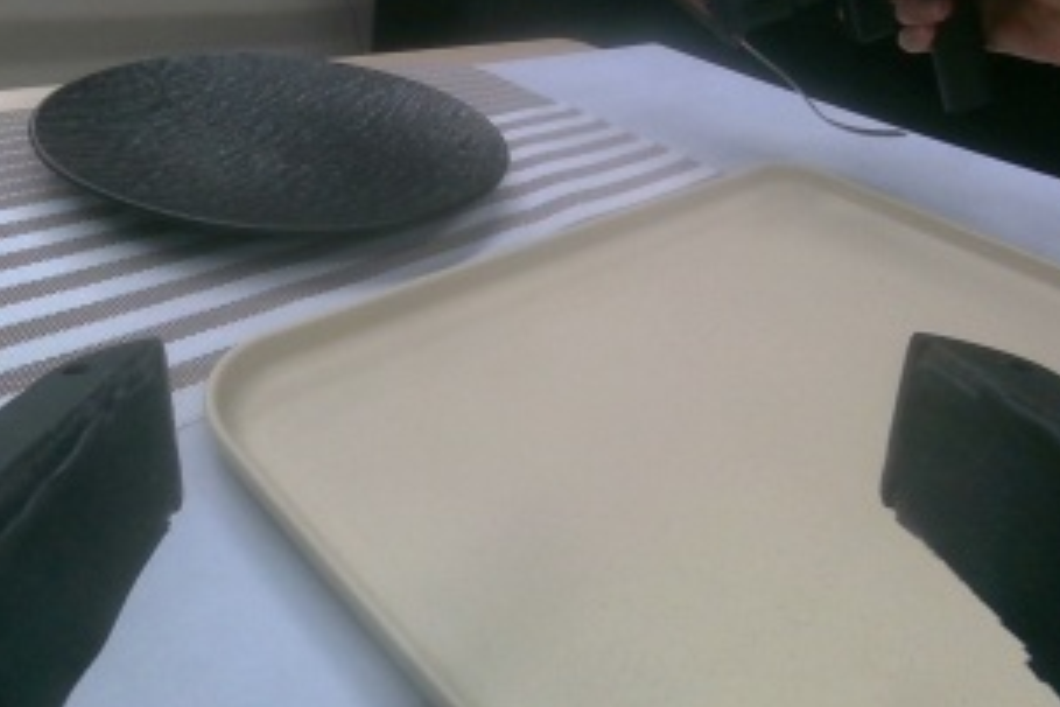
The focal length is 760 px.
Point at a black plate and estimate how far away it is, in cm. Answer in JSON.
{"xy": [239, 141], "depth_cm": 36.3}
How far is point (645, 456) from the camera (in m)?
0.228
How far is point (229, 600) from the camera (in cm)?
17.1
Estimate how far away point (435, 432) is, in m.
0.223
